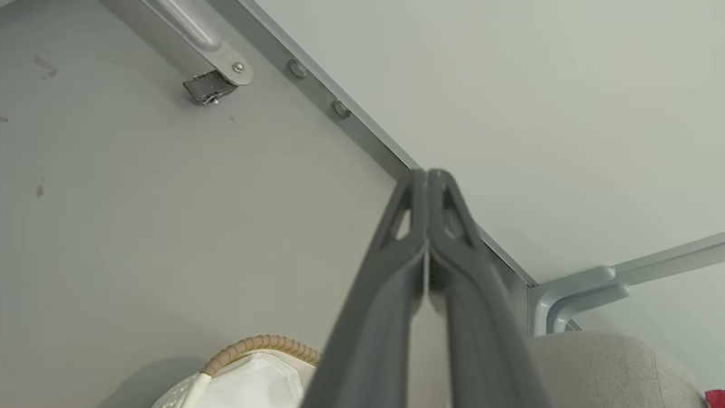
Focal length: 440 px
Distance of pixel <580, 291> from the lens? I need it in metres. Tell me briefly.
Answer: Relative to the camera, pixel <580, 291> sits at a depth of 0.875 m.
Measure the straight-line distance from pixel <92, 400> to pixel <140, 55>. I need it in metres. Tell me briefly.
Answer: The segment joining pixel <92, 400> and pixel <140, 55> has a length of 0.395 m.
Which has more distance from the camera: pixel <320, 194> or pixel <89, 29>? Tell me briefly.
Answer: Of pixel <89, 29> and pixel <320, 194>, the one farther from the camera is pixel <320, 194>.
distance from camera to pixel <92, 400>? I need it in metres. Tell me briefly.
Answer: The z-distance from the camera to pixel <92, 400> is 0.428 m.
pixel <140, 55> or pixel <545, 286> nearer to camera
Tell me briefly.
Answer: Comparing pixel <140, 55> with pixel <545, 286>, the nearer to the camera is pixel <140, 55>.
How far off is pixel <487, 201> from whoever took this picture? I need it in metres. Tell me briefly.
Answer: The camera sees pixel <487, 201> at a depth of 0.789 m.
